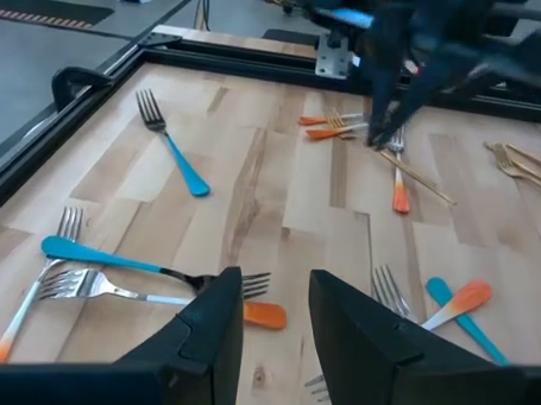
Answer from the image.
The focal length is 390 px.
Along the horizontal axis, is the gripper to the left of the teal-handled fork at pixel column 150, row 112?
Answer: no
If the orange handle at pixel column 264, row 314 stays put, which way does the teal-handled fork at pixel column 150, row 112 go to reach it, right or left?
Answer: right
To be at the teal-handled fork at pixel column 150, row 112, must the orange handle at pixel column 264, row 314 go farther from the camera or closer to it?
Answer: farther
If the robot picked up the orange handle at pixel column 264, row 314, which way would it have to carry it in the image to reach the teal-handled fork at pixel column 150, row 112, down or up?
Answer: up
